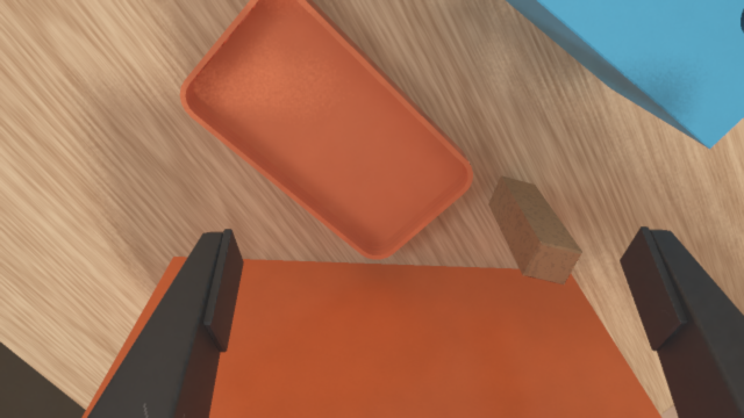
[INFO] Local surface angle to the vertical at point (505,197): 0°
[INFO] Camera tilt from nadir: 28°
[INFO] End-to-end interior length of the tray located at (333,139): 11.5 cm
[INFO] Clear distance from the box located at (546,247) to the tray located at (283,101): 1.7 cm
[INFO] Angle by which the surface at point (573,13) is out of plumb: 90°
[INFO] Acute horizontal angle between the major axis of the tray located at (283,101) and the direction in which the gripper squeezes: 45°
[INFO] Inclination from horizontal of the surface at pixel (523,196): 90°
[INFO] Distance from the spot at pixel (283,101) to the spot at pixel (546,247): 12.4 cm
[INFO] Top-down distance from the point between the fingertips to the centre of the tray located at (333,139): 3.1 cm
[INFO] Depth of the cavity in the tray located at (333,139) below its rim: 1.2 cm
